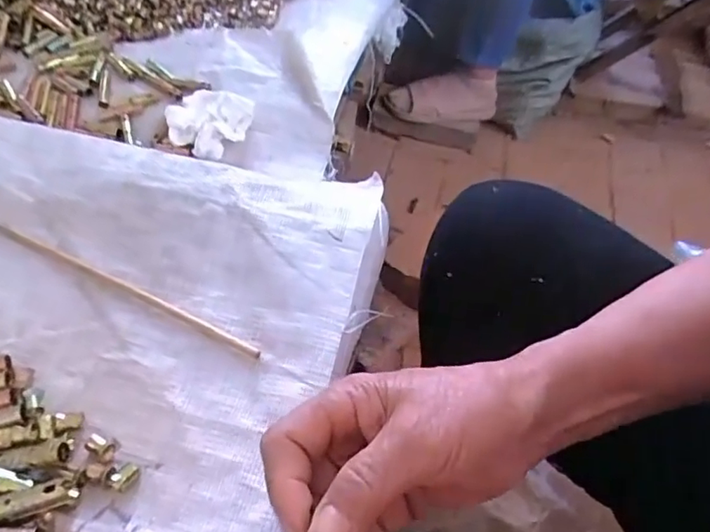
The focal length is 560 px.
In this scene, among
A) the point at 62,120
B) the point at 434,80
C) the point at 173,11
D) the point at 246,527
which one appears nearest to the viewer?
the point at 246,527

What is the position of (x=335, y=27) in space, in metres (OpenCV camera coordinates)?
(-0.021, -0.250, 0.589)

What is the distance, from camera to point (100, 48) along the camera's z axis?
1.711 feet

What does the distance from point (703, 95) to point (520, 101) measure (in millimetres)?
519

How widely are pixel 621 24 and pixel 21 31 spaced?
146.1 cm

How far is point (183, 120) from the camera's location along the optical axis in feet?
1.472

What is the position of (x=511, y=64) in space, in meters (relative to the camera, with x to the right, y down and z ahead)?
(0.346, -0.447, 1.253)

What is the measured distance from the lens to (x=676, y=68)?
1.408m

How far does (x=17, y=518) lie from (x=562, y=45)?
4.444 ft

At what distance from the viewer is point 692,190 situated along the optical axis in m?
1.382

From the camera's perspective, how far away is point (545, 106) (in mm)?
1322

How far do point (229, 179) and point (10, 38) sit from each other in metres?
0.307

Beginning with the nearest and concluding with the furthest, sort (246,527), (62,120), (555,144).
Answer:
(246,527)
(62,120)
(555,144)

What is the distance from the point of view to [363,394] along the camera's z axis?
0.249m

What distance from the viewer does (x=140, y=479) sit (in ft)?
0.952

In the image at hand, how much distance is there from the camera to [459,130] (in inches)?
49.58

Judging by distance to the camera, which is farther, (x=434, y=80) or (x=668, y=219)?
(x=668, y=219)

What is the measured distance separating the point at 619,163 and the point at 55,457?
1.398m

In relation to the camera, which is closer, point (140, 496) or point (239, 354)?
point (140, 496)

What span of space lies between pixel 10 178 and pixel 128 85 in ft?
0.480

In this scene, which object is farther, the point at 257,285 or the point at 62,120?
the point at 62,120

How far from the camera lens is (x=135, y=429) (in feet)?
1.009

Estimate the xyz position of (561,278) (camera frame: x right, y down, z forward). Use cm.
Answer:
(17.3, 1.1, 47.6)
